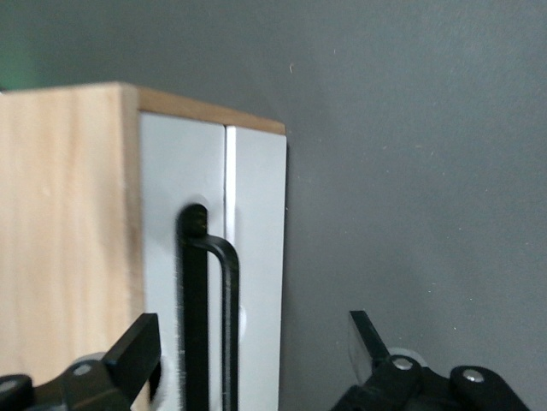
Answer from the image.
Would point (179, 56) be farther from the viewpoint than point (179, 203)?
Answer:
yes
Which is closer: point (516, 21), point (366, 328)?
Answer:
point (366, 328)
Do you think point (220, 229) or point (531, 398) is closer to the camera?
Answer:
point (220, 229)
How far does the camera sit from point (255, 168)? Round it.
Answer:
28 cm
